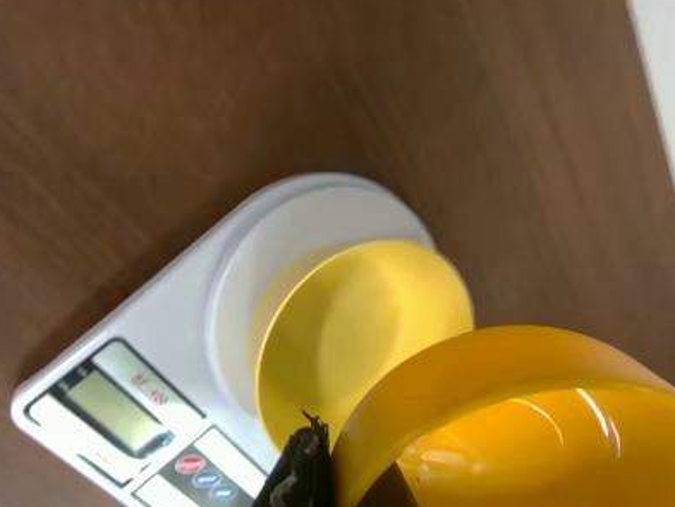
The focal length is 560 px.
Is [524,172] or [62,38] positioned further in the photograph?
[524,172]

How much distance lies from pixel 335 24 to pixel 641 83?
11.15 inches

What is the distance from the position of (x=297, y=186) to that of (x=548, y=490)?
20.7 cm

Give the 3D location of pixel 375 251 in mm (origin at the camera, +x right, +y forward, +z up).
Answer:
(18, 268, 1)

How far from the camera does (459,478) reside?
11.4 centimetres

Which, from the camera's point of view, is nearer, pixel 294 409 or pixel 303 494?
pixel 303 494

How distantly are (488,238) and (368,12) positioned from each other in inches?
6.86

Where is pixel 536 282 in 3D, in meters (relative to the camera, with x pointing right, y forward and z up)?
(0.156, 0.433, -0.023)

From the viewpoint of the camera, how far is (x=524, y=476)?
0.373ft

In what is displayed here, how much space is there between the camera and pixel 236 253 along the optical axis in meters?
0.272

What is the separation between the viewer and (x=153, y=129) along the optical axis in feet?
0.903

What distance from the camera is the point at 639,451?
104 millimetres

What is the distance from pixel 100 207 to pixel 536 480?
9.12 inches

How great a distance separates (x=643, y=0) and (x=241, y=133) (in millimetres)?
327

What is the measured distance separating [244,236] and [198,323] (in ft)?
0.165

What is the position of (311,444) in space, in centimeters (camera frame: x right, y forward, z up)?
(-0.4, 8.3, -2.8)

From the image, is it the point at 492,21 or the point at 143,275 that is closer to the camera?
the point at 143,275

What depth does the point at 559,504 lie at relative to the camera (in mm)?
112

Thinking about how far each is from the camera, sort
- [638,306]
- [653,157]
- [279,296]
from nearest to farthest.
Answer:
[279,296] → [653,157] → [638,306]

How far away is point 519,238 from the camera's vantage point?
0.414 m

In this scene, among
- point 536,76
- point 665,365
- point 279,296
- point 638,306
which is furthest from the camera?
point 665,365

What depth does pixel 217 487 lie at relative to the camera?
0.311 metres

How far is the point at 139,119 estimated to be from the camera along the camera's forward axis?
0.271 m
